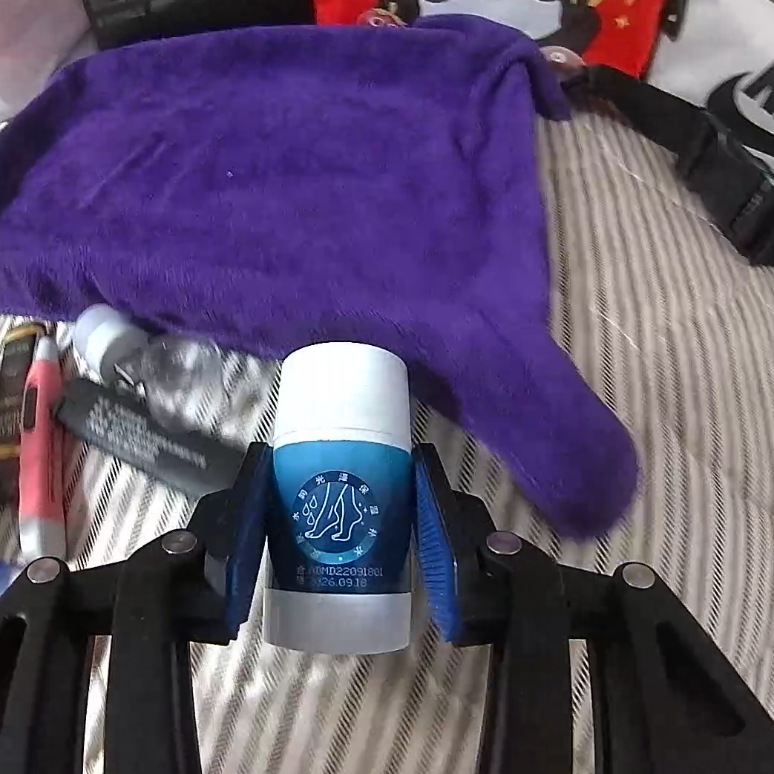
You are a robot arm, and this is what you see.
Input: For a two-finger grasp, how wide is the white-and-blue bottle at (342, 500)?
Output: 0.031m.
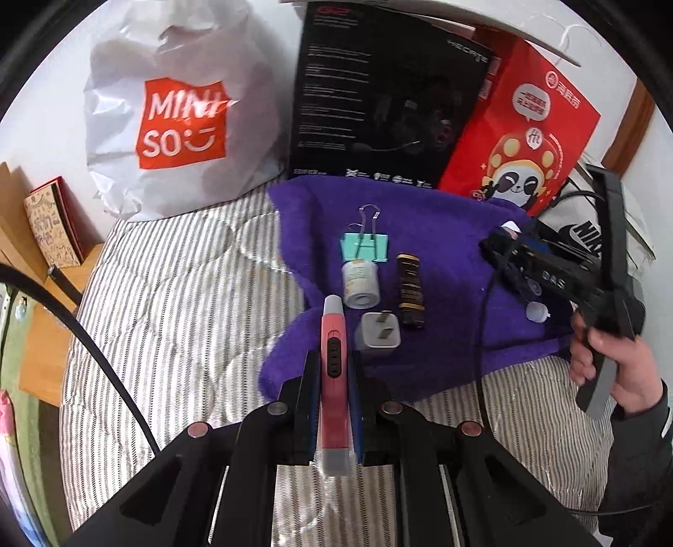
Input: For a two-finger grasp, how wide is the white roll at (361, 274)?
Output: 0.027m.
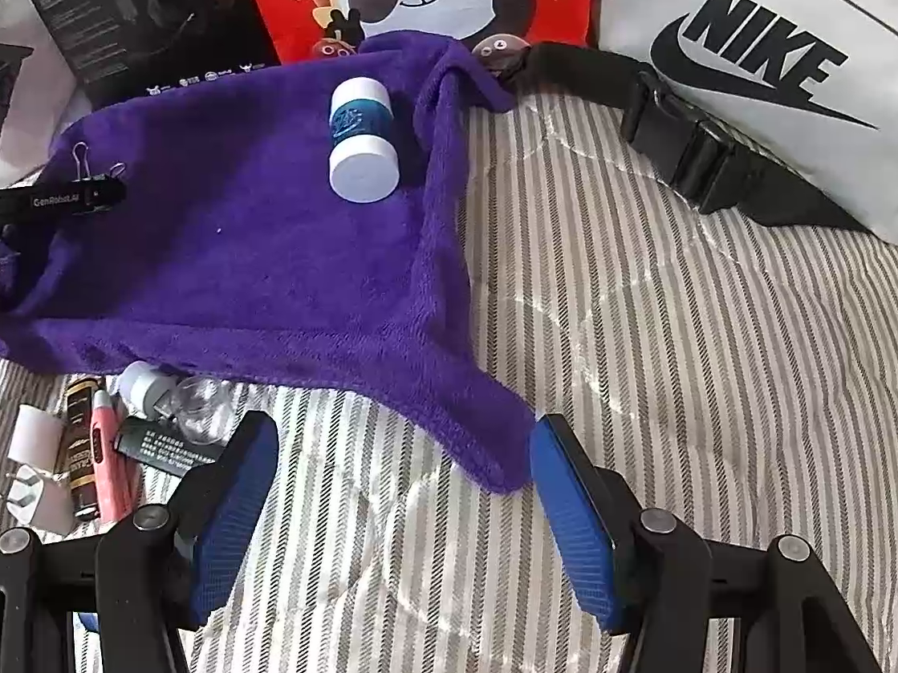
Input: For a two-finger grasp, how wide is the white cap at (361, 164)?
Output: 0.035m.
